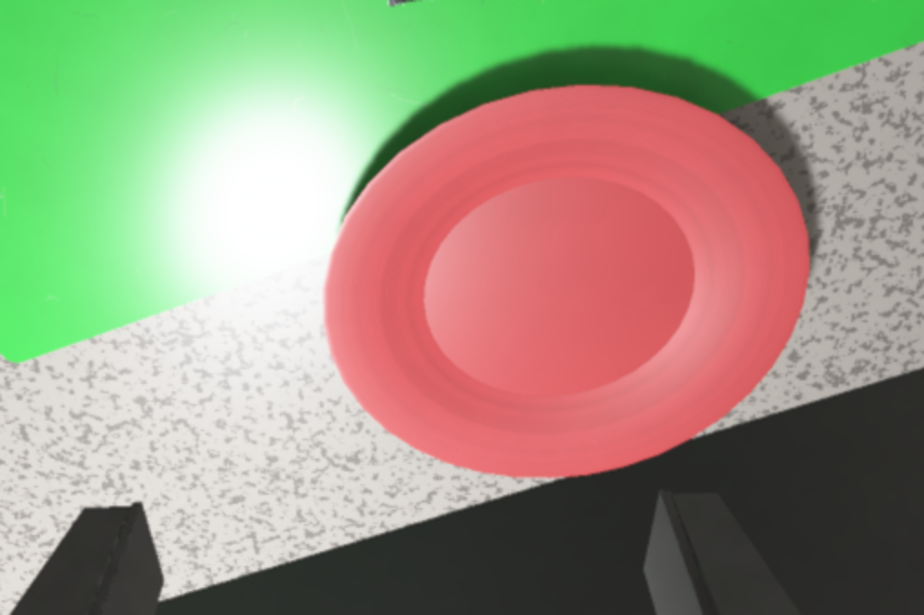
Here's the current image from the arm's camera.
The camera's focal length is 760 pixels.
Q1. gap between jaw tips and the spot at pixel [901, 40], in cm? A rough figure will do. Spell it out.
A1. thirty-eight centimetres

Q2. how far r the fingers from the plate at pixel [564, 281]
I need it in cm. A rough figure will do. Spell it out.
A2. thirty-four centimetres

Q3. Quick sanity check: is the spot at pixel [912, 88] closer than 24 centimetres to the end effector tips?
A3. no

